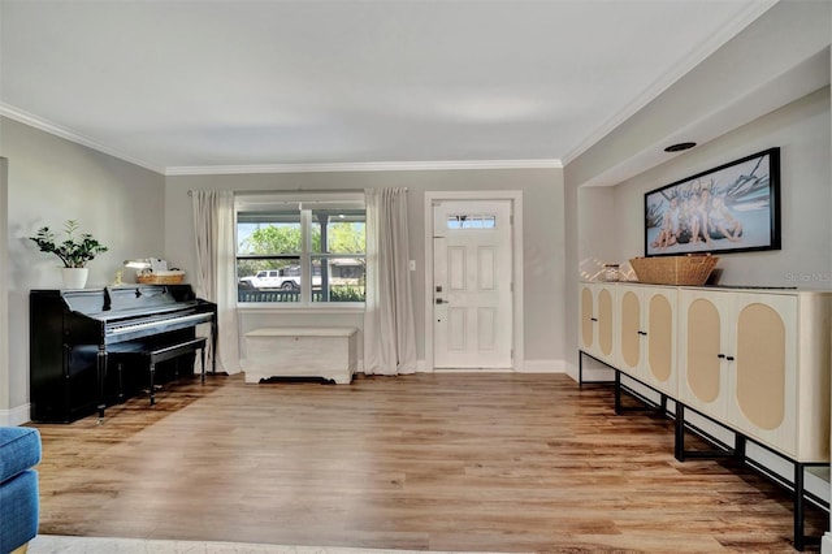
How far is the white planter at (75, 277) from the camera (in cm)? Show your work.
Edges: (62, 277), (88, 277)
Actual span ≈ 22.0 cm
Span in the image = 88 - 62 = 26 px
Focal length ≈ 380 px
Depth = focal length * actual span / span in the image = 380 * 22.0 / 26 = 321.5 cm
